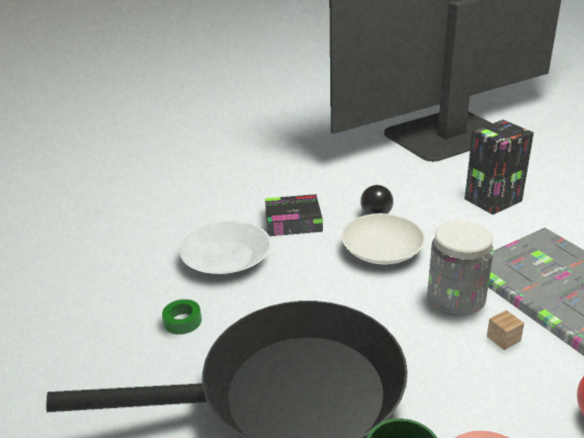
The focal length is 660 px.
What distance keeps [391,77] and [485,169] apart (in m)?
0.268

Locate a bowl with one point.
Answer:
(382, 238)

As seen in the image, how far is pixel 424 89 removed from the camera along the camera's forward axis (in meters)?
1.287

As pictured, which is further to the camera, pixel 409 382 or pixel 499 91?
pixel 499 91

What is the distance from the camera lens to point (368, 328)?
843 millimetres

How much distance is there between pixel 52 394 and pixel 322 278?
1.372 feet

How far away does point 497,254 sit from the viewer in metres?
0.993

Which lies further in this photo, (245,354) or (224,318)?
(224,318)

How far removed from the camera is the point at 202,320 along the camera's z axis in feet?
3.018

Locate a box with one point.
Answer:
[293,215]

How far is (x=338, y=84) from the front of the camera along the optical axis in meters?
1.181

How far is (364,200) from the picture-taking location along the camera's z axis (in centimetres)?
109.8

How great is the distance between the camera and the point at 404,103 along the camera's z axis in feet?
4.195

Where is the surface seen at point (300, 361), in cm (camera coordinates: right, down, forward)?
(1.1, 18.1, 84.0)

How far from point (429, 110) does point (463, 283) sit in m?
0.713

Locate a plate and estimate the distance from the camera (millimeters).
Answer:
(225, 247), 1060 millimeters

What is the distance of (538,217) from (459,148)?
0.838 ft

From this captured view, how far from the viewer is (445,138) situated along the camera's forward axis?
134.2cm

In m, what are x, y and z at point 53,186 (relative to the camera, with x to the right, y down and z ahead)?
(-0.451, -0.062, 1.261)
